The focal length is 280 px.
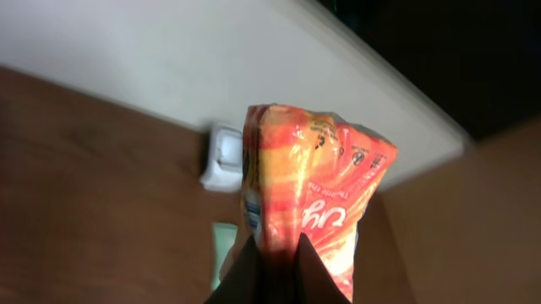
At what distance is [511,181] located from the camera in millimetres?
798

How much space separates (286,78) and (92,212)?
0.42 meters

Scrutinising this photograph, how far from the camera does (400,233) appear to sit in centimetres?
103.6

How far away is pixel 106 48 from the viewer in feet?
1.48

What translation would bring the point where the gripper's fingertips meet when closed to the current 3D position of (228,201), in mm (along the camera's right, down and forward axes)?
(-99, 78, 534)

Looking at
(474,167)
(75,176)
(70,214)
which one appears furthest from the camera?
(474,167)

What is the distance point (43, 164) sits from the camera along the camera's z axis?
16.91 inches

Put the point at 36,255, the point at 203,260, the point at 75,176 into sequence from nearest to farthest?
the point at 36,255, the point at 75,176, the point at 203,260

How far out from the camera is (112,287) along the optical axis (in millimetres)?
415

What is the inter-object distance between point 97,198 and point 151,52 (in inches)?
10.43

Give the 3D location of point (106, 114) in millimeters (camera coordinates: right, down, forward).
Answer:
(-324, -75, 533)

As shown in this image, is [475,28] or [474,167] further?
[474,167]

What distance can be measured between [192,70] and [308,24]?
0.741 feet

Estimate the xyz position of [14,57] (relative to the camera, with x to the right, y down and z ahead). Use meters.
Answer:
(-0.422, -0.156, 0.445)

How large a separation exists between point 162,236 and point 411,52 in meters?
0.62

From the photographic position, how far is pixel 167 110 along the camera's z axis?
59.9 cm

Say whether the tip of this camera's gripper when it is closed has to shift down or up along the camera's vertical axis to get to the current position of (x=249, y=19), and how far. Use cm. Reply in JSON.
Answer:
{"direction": "up", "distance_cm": 24.9}

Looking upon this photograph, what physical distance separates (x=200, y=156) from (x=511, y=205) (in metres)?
0.89

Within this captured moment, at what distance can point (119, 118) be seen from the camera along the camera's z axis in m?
0.55

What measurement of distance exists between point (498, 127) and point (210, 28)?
0.92 m

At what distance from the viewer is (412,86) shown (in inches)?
26.18

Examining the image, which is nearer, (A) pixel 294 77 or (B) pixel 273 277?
(B) pixel 273 277

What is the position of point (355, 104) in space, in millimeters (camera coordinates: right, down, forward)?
(202, -118, 667)

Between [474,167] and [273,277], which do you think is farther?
[474,167]

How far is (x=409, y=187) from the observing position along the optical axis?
1.05 m

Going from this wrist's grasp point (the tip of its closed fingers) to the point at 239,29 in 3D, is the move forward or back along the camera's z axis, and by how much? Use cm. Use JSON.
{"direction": "forward", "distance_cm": 35.9}

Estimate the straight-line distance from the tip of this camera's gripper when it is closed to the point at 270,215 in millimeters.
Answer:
25
